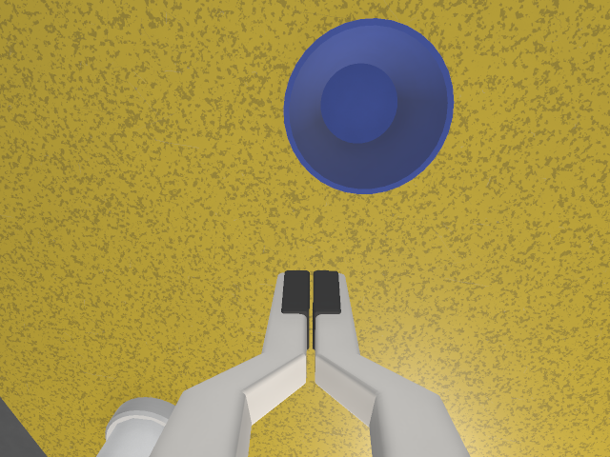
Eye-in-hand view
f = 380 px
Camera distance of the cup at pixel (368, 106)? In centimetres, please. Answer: 27
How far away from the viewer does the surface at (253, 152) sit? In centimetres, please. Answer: 29
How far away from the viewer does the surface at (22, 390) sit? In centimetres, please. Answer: 40
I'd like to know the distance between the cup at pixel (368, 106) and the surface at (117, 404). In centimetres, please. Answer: 39
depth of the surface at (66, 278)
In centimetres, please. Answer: 35
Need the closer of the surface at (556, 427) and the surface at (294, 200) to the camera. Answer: surface at (294, 200)
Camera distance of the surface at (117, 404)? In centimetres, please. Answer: 40
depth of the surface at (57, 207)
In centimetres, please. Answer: 32
